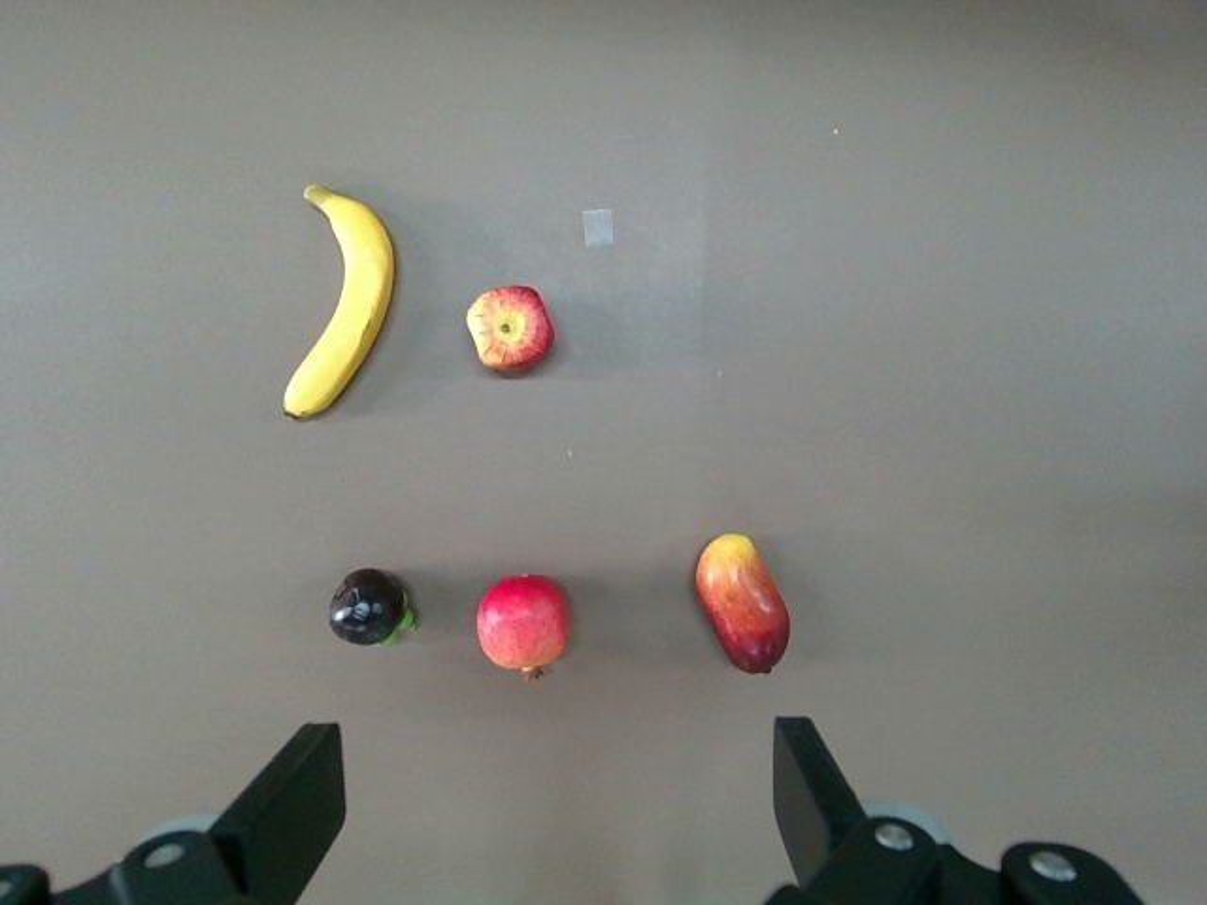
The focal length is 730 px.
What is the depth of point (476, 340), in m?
0.571
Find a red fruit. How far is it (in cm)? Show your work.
Location: (740, 594)
Opposite edges: (711, 541), (773, 664)
Apparent size = √((773 - 711)² + (664 - 541)²) = 138 px
Real size ≈ 11.1 cm
Distance = focal length · real size / apparent size = 730 · 11.1 / 138 = 58.7 cm
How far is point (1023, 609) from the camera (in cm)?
65.9
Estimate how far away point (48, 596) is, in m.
0.638
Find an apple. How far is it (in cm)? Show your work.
Location: (510, 321)
Opposite edges: (496, 289), (526, 368)
Apparent size = √((526 - 496)² + (368 - 289)²) = 85 px
Real size ≈ 6.6 cm
Distance = focal length · real size / apparent size = 730 · 6.6 / 85 = 56.7 cm
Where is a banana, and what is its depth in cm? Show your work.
Location: (329, 366)
Opposite edges: (332, 402), (352, 200)
Apparent size = √((352 - 332)² + (402 - 200)²) = 203 px
Real size ≈ 16.6 cm
Distance = focal length · real size / apparent size = 730 · 16.6 / 203 = 59.7 cm
